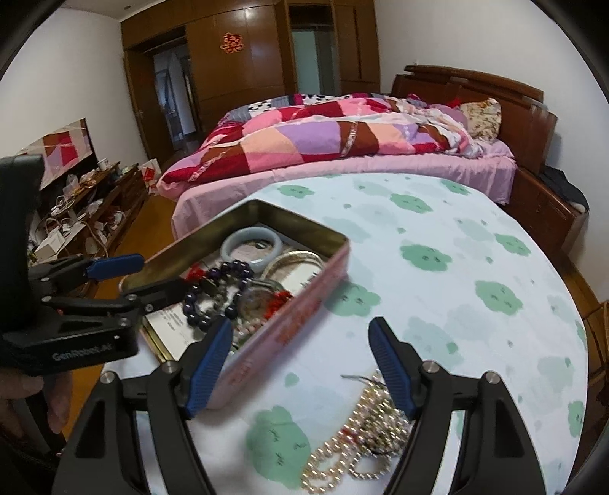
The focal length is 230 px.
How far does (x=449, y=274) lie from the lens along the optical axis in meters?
0.225

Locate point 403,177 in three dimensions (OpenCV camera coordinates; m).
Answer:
(0.201, -0.156, 0.389)

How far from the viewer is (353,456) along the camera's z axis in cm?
11.3

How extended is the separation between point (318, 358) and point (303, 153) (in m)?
0.819

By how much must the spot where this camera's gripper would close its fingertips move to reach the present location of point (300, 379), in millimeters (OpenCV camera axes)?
(2, 58, 40)

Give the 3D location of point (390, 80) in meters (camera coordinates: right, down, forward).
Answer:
(1.300, -2.496, 2.337)

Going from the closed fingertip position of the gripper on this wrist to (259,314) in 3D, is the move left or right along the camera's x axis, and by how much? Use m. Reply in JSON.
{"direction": "left", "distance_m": 0.033}

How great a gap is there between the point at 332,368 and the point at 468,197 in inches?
14.79

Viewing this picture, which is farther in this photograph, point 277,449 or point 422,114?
point 422,114

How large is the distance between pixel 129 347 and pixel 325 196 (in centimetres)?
33.3

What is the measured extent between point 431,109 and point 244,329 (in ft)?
5.427

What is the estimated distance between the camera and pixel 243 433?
135 millimetres

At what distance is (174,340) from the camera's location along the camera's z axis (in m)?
0.188

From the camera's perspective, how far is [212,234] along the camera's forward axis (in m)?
0.265

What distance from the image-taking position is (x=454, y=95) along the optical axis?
1.267 meters

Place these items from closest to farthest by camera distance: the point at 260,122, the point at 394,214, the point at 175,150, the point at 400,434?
the point at 400,434 < the point at 394,214 < the point at 260,122 < the point at 175,150

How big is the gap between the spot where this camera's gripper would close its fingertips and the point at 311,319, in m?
0.085

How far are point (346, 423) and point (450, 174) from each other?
1.154m

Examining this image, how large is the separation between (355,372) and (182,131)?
16.140ft

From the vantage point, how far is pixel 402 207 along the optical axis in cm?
32.2

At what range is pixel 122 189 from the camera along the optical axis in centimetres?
151.8

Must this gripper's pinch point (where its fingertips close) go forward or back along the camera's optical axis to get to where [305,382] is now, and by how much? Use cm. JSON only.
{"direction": "forward", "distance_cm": 3.8}

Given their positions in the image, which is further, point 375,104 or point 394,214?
point 375,104

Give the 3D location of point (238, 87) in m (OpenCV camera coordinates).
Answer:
(-0.787, -2.294, 2.408)

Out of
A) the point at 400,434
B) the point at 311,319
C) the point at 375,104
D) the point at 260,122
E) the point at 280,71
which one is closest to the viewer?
the point at 400,434

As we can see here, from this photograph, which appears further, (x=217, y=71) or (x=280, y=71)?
(x=280, y=71)

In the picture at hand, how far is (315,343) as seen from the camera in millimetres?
192
